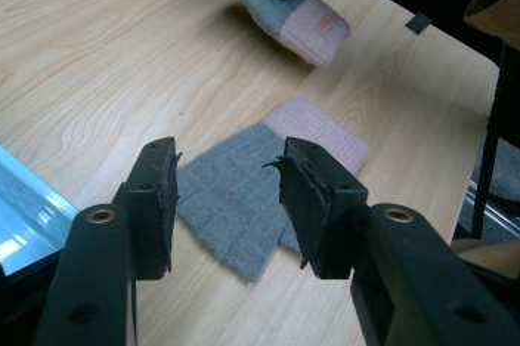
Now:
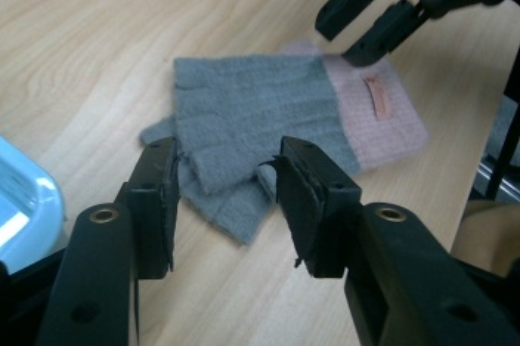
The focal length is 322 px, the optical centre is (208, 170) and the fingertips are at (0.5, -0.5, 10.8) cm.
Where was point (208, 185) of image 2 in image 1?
[218, 228]
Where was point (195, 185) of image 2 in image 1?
[208, 228]
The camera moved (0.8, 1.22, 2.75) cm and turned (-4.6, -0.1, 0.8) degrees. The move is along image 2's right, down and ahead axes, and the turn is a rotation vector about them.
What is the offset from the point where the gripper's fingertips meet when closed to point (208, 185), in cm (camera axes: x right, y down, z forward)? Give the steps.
Same point in image 1: (218, 228)
Lens distortion: small
Corrected for the turn = (218, 228) rotated by (4.6, 0.1, -0.8) degrees = (219, 201)
Parallax in y = 201 − 185 = 16 px
Pixels from centre = 201 − 170 = 31 px
Depth = (focal length × move down − pixels from centre × move ahead) ÷ parallax = (322 × 1.22 − 31 × 2.75) ÷ 16 = (392.84 − 85.25) ÷ 16 = 307.59 ÷ 16 = 19.2 cm
Right of the camera = (x − centre x) × depth ÷ focal length = (208 − 208) × 19.2 ÷ 322 = 0.0 cm
Down from the camera = (y − centre y) × depth ÷ focal length = (185 − 170) × 19.2 ÷ 322 = 0.9 cm
Offset = (right, down, depth) − fingertips = (0.0, 0.9, 19.2) − (0.5, -0.5, 10.8) = (-0.5, 1.4, 8.4) cm
Would the fingertips close on that exact spot? no
